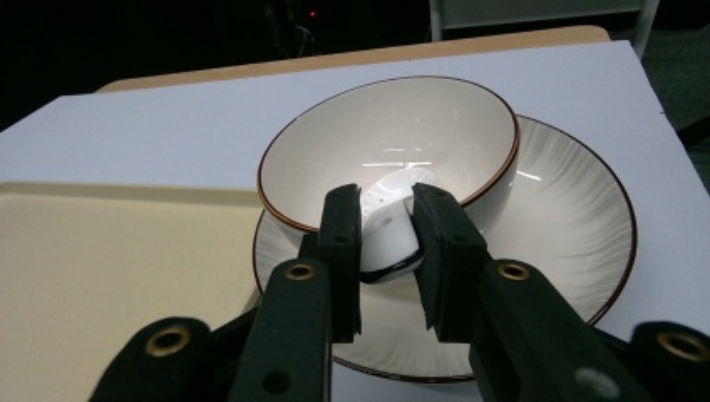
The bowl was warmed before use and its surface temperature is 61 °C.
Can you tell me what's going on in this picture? A black two-fingered gripper holds a small white object with a dark edge by a tilted bowl resting on a plate, with a cream tray to the left on a white tabletop.
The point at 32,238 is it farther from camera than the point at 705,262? Yes.
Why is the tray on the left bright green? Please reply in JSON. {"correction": "The tray on the left is not green; it is cream or pale yellow."}
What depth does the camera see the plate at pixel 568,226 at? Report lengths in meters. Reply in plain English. 0.176m, roughly.
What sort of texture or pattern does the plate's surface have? Fine radiating ridges
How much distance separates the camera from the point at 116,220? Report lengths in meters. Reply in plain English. Close to 0.291m.
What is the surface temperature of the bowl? The bowl's surface temperature is 61 °C.
